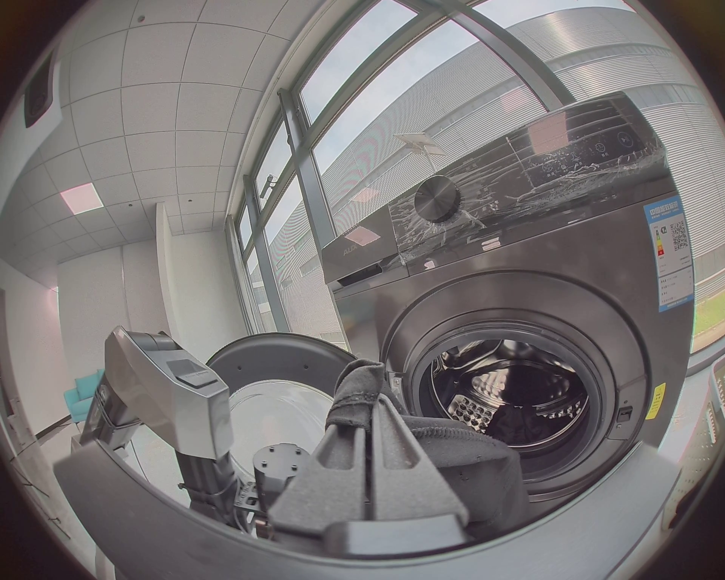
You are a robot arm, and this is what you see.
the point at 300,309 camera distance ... 206 centimetres
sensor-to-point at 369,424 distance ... 7 centimetres
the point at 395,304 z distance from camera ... 32 centimetres
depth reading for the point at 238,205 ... 305 centimetres
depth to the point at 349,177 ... 123 centimetres
